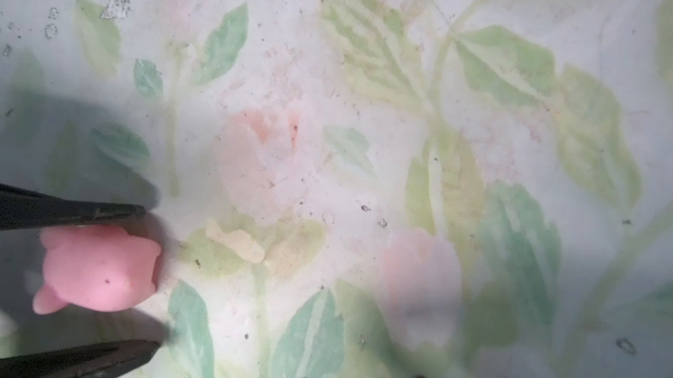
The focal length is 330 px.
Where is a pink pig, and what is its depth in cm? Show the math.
Location: (99, 262)
Endpoints: (43, 270), (153, 267)
Size in the image = sqrt((153 - 43)^2 + (270 - 267)^2) = 110 px
Physical size: about 4.3 cm
Distance from the camera = focal length * physical size / size in the image = 330 * 4.3 / 110 = 12.9 cm
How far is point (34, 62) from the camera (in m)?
0.17
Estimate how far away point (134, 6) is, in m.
0.16
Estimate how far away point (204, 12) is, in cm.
14.6
